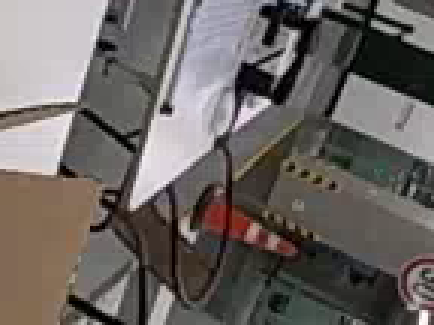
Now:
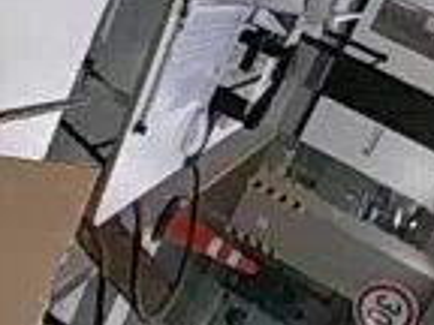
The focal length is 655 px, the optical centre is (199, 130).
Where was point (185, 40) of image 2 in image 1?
[205, 16]
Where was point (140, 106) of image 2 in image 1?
[164, 86]
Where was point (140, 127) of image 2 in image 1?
[166, 108]
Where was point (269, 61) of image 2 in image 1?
[292, 34]
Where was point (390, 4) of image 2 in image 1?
out of view
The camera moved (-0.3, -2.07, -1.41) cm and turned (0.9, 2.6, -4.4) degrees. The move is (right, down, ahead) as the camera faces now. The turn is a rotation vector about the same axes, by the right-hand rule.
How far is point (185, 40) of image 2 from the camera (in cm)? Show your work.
Match in image 1: (205, 16)
Lens distortion: small
Without the rotation = (205, 16) rotated by (-0.9, -2.6, 4.4) degrees = (184, 26)
Disparity in y = 26 - 40 = -14 px
Pixels from centre = 26 - 130 = -104 px
Depth = (focal length × move down - pixels from centre × move ahead) / disparity = (655 × (-2.07) - (-104) × (-1.41)) / (-14) = (-1355.85 - 146.64) / (-14) = -1502.49 / (-14) = 107.3 cm
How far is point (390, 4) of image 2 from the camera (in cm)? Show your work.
Match in image 1: out of view, so can't triangulate
Depth ≈ 949.0 cm
